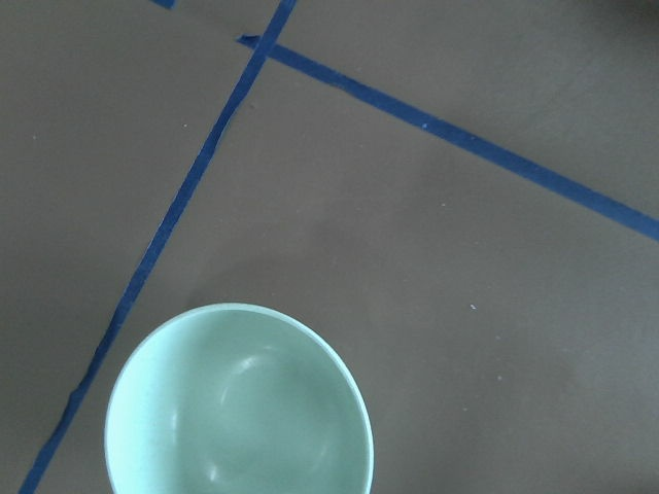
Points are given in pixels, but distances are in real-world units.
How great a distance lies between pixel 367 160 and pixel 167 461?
0.18 m

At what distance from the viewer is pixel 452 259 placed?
0.24 metres

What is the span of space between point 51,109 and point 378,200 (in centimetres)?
20.0

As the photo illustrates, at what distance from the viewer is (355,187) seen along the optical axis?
24.7 centimetres

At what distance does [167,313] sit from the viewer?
264mm

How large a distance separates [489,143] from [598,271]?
8.1 centimetres

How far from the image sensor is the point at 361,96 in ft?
0.82

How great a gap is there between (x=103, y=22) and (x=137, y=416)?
0.729 feet

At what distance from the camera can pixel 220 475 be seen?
24.5 cm

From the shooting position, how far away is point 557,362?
22.6 centimetres

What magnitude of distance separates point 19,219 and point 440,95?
24.9 cm

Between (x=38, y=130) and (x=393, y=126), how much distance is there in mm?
208

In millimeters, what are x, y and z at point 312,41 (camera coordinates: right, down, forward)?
(-10, -110, 257)

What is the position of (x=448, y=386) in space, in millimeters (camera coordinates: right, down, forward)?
(58, 70, 235)

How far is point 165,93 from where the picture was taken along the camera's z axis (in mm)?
269

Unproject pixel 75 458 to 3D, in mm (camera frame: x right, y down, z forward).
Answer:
(-145, 121, 269)

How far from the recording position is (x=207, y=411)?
247 mm

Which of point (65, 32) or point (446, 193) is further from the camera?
point (65, 32)

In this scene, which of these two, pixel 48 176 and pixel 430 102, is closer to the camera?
pixel 430 102

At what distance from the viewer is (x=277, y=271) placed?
0.25 metres

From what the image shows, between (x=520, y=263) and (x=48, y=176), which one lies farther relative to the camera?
(x=48, y=176)
